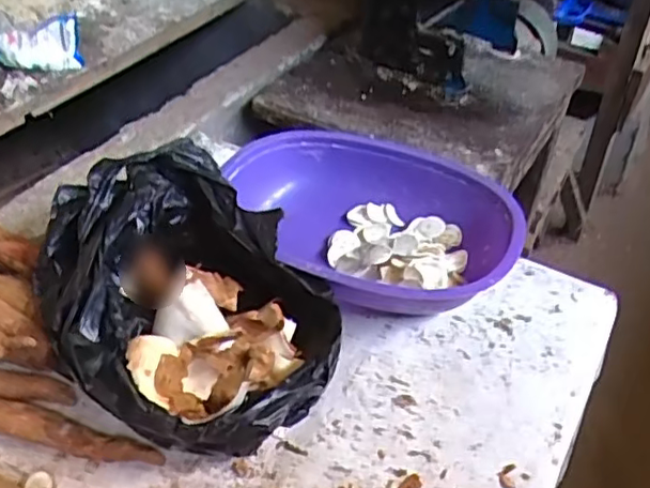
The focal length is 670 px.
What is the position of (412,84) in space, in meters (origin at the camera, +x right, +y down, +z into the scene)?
(0.121, -0.222, 0.928)

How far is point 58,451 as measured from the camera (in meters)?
0.525

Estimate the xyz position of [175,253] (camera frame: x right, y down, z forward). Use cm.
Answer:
(-14.4, 0.9, 64.7)

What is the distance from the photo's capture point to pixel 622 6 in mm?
1426

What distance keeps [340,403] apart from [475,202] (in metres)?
0.257

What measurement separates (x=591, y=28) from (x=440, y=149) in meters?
0.799

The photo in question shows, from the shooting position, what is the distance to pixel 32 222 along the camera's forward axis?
725 millimetres

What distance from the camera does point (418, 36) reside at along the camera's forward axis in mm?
858

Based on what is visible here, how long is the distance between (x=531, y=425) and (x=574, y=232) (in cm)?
111.9

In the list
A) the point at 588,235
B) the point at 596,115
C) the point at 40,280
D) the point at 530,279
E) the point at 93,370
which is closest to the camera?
the point at 93,370

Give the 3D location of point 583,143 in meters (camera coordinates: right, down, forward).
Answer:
(0.545, -0.211, 1.403)

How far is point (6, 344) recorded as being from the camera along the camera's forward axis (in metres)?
0.547

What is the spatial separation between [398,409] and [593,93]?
1.063 m

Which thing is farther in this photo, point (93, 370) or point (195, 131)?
point (195, 131)

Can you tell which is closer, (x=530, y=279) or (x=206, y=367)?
(x=206, y=367)

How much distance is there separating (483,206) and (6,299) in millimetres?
457

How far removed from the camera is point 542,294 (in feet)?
2.171

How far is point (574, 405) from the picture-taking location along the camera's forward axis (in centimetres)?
56.7

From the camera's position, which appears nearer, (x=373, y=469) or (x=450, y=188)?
(x=373, y=469)

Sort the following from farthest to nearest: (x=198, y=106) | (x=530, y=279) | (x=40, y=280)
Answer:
(x=198, y=106) → (x=530, y=279) → (x=40, y=280)

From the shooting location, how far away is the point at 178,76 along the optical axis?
1287mm

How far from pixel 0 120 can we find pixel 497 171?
608 mm

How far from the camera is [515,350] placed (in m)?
0.608
